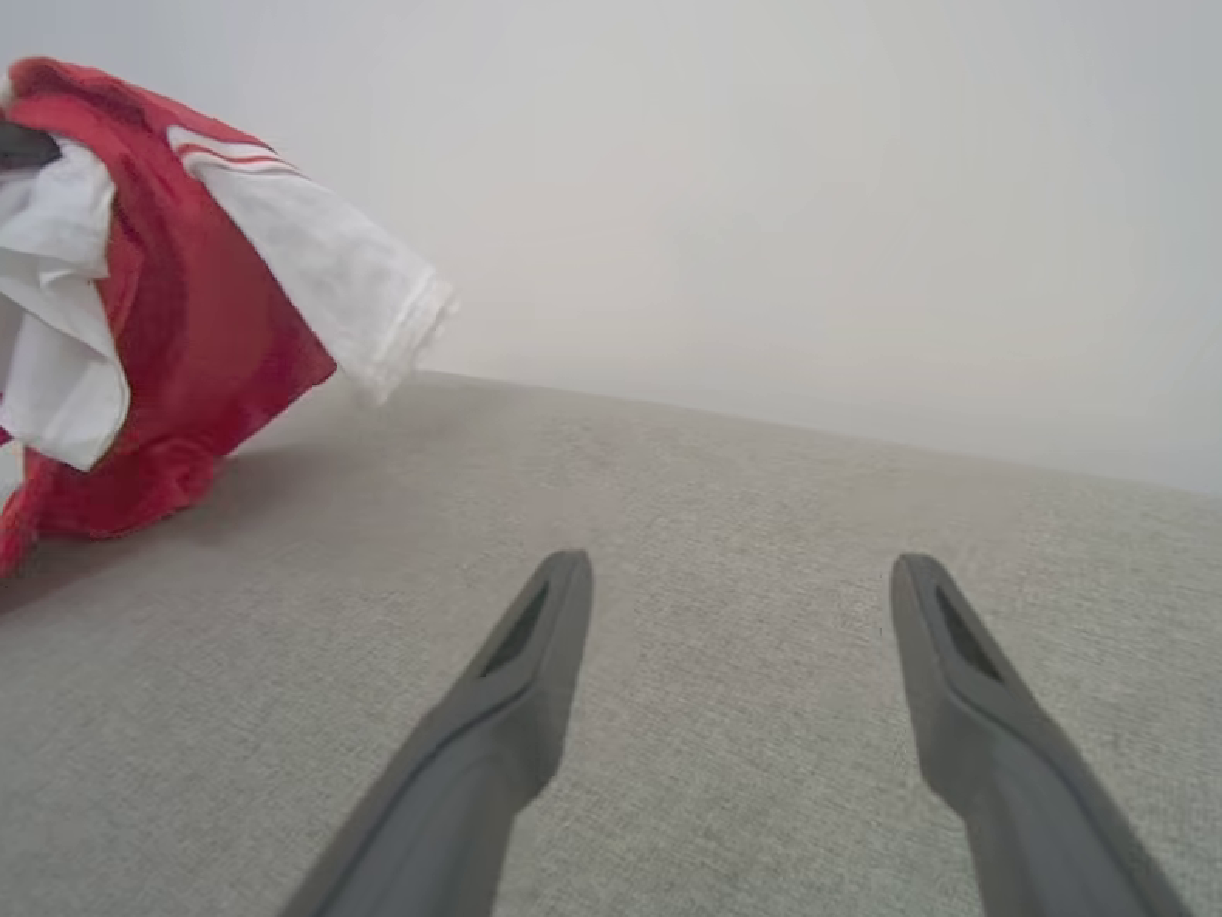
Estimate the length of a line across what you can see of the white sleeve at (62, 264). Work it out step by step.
Real size ≈ 11.2 cm
Endpoints: (6, 432), (98, 159)
Size in the image = √((98 − 6)² + (432 − 159)²) = 288 px
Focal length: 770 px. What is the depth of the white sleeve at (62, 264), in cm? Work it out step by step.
Distance from the camera = focal length × real size ÷ size in the image = 770 × 11.2 ÷ 288 = 29.9 cm
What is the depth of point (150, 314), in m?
0.33
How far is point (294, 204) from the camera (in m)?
0.33
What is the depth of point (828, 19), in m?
0.49
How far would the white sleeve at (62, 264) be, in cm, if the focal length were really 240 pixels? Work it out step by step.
Distance from the camera = focal length × real size ÷ size in the image = 240 × 11.2 ÷ 288 = 9.3 cm
